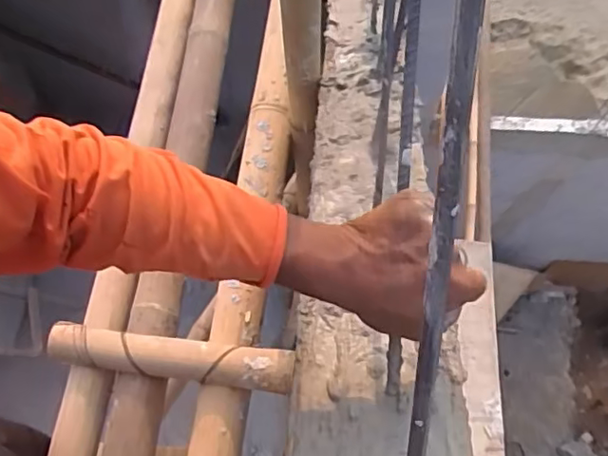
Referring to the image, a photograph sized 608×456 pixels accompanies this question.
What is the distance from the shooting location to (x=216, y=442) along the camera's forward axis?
2.901 ft

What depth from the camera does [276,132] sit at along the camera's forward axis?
3.420ft

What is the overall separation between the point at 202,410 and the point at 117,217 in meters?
0.597

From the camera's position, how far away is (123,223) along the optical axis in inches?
14.73

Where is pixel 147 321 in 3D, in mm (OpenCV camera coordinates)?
(-261, 156, 976)

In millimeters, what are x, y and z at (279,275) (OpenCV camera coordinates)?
(-17, 33, 403)

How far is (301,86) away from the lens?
89.6 cm

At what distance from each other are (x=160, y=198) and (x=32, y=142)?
82 millimetres

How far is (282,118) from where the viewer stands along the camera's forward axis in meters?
1.052

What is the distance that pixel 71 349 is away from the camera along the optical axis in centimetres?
94.4

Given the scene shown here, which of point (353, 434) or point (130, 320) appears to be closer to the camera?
point (353, 434)

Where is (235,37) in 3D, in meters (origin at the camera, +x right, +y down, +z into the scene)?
(-0.240, -0.665, 2.040)

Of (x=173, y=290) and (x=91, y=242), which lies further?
(x=173, y=290)

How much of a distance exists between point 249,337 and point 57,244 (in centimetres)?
60.5

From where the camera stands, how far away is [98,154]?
0.379 m

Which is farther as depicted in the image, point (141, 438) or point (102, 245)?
point (141, 438)

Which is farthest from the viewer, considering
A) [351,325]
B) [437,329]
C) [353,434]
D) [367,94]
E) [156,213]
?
[367,94]

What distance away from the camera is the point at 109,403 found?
935 mm

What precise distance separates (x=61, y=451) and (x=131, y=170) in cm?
72.2

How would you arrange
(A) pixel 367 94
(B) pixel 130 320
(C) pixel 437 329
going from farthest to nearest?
(B) pixel 130 320 → (A) pixel 367 94 → (C) pixel 437 329

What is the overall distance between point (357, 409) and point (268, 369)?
1.453 ft

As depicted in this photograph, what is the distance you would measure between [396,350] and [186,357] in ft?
1.761

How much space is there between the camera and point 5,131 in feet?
1.150
